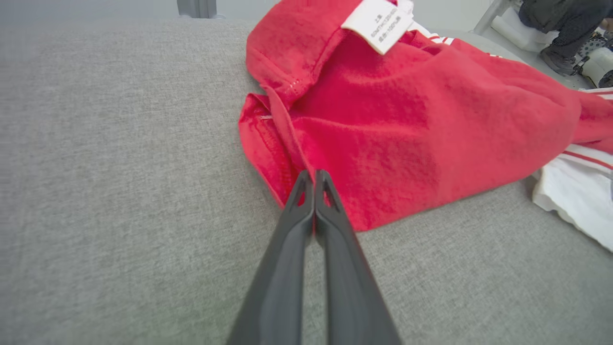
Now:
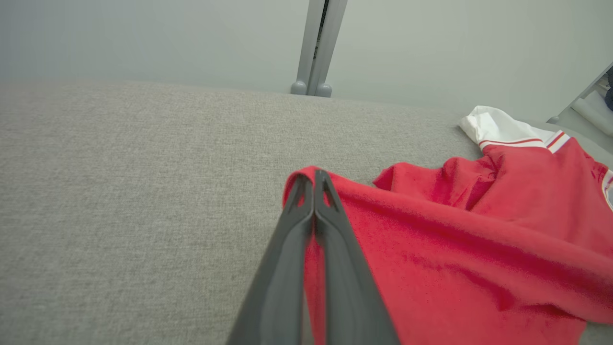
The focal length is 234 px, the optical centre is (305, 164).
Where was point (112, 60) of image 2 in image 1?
out of view
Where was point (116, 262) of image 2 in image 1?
out of view
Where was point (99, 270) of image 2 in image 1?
out of view
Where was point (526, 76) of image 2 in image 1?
out of view
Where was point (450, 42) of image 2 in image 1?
out of view
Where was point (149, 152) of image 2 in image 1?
out of view
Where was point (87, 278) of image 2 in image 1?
out of view
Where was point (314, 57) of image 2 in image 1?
out of view
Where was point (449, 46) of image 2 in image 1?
out of view
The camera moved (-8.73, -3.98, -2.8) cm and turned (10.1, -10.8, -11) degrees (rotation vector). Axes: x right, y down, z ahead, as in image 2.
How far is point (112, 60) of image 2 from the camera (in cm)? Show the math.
Match in image 1: out of view, so can't triangulate
Estimated depth ~ 48.9 cm
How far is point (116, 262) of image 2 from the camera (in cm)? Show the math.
Match in image 1: out of view, so can't triangulate
Estimated depth ~ 12.7 cm
